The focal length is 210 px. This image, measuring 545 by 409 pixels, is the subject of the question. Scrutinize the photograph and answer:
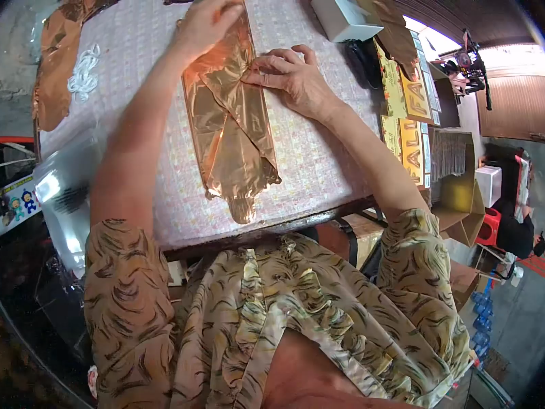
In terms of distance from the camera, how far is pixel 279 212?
1.154 ft

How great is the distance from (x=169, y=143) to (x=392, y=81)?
43.5 cm

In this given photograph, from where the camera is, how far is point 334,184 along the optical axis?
36.9 cm

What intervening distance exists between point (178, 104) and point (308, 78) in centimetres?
21.1

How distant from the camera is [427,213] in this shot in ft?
0.872

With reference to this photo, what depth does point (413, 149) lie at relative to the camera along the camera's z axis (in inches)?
15.11

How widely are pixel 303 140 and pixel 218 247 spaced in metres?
0.231

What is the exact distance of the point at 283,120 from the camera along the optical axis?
33.3 centimetres

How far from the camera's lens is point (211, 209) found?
1.097 feet

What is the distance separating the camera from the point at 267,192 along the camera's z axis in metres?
0.351

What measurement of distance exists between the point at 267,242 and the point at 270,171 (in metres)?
0.118

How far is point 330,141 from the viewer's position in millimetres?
354

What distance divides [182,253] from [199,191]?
112 millimetres

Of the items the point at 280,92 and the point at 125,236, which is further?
the point at 280,92

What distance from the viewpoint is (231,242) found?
343mm

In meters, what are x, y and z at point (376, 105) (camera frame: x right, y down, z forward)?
(0.212, -0.195, 0.350)

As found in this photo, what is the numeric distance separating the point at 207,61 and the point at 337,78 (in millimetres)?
240

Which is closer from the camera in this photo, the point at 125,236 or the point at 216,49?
the point at 125,236

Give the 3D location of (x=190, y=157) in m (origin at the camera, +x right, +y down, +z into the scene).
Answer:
(-0.130, -0.075, 0.314)

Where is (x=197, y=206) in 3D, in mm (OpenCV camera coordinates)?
(-123, 3, 329)
